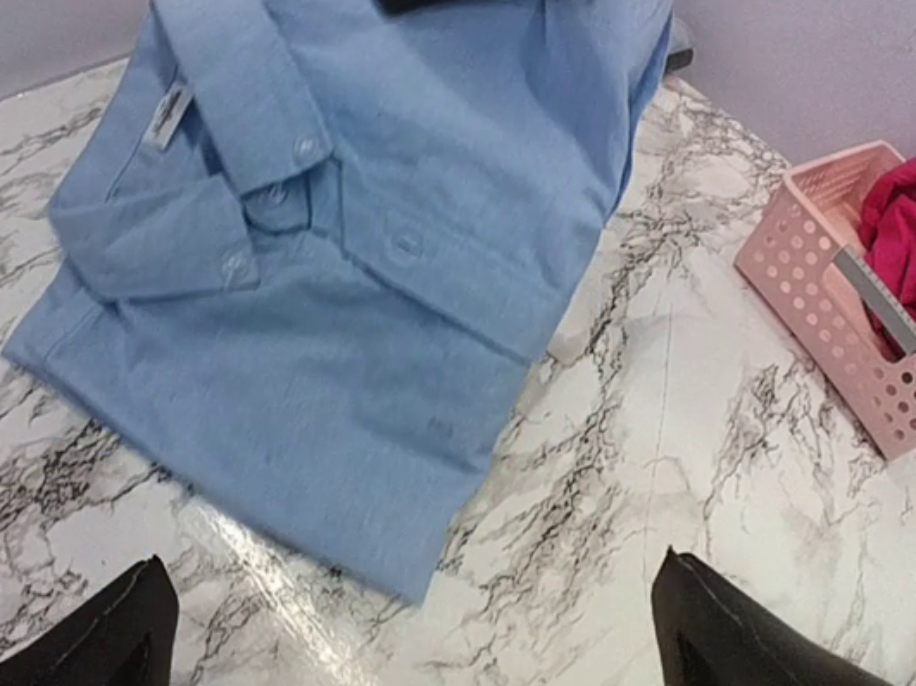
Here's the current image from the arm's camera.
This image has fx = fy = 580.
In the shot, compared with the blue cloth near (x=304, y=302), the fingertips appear lower.
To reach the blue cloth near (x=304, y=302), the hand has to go left.
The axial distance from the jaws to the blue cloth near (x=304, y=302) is 15.0 cm.
